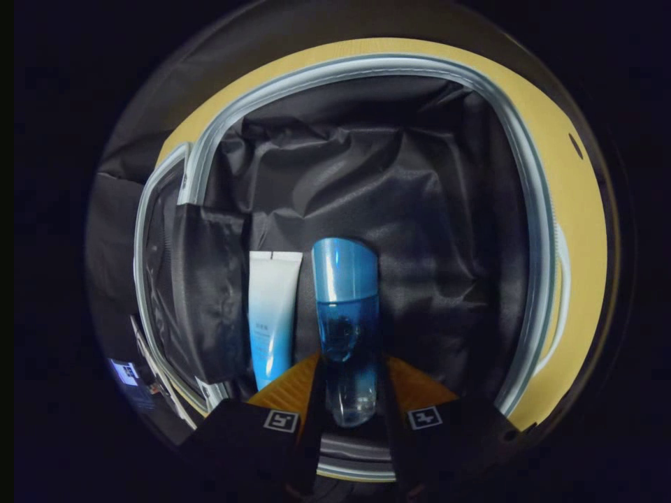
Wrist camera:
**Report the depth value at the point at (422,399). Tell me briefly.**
The point at (422,399) sits about 3.1 in away.

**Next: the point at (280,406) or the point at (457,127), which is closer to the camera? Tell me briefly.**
The nearer one is the point at (280,406).

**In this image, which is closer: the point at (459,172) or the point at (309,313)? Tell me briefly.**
I'd say the point at (459,172).

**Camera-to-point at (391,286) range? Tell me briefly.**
Roughly 5.6 in from the viewpoint.

